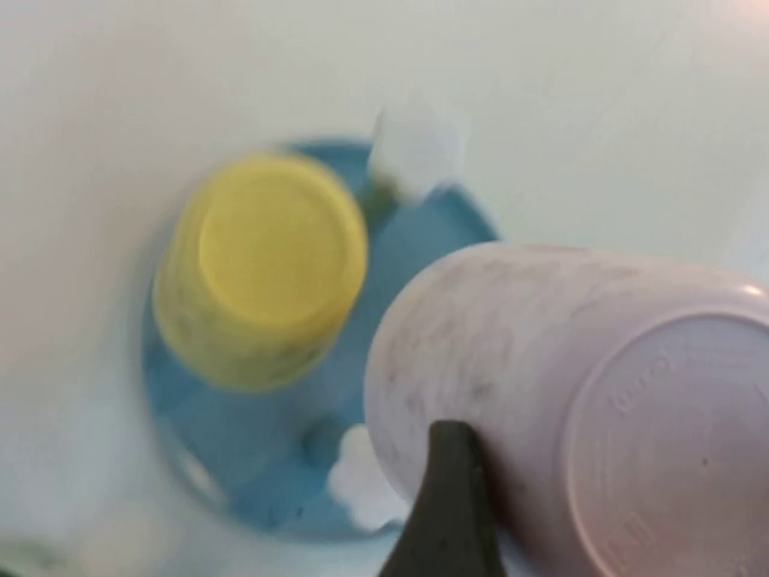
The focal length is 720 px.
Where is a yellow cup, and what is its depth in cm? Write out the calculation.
Pixel: (263, 265)
Opposite edges: (175, 231), (350, 311)
Apparent span = √((350 - 175)² + (311 - 231)²) = 192 px
Actual span ≈ 6.0 cm
Depth = focal length · actual span / apparent span = 720 · 6.0 / 192 = 22.5 cm
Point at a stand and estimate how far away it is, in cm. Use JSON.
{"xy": [451, 227], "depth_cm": 40.0}
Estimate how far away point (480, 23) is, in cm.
42.7
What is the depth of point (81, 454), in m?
0.35
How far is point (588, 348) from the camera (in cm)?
11.2
